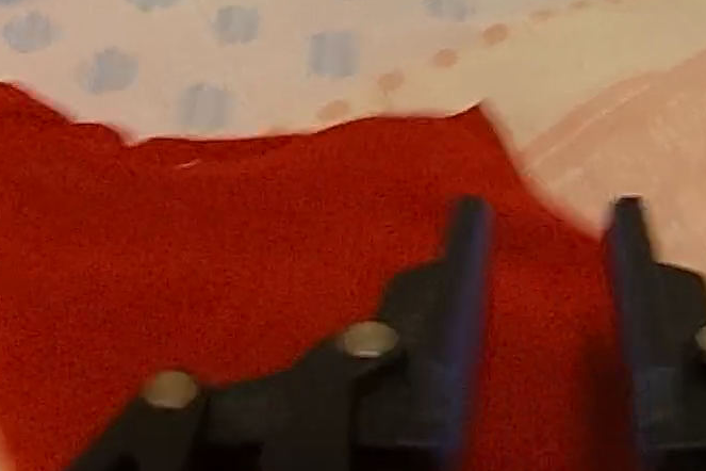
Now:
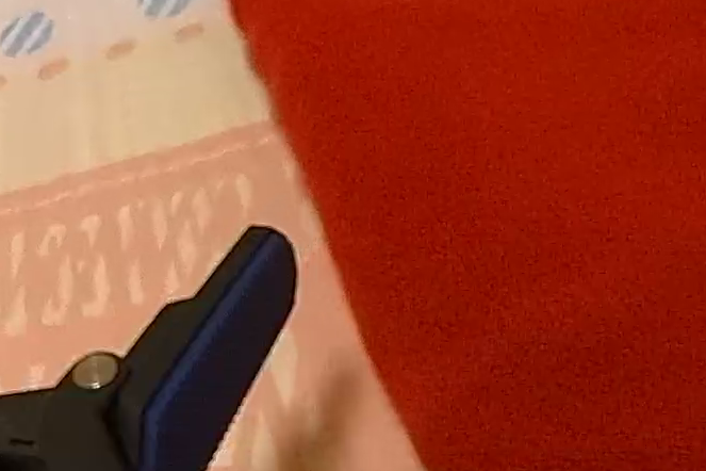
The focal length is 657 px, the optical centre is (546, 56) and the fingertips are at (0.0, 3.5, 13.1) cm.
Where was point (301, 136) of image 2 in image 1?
[7, 432]
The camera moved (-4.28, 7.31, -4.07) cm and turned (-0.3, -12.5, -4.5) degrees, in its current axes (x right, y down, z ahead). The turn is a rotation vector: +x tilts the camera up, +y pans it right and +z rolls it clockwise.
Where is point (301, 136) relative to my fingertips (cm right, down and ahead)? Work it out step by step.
Same point in image 1: (7, 432)
Lens distortion: too large to triangulate
Depth by eye ≈ 17.2 cm
Right of the camera ≈ -6.8 cm
Down from the camera ≈ 2.2 cm
From the fingertips = (right, down, depth) - fingertips = (-6.8, 2.2, 17.2) - (0.0, 3.5, 13.1) = (-6.8, -1.3, 4.1) cm
Between the fingers? no
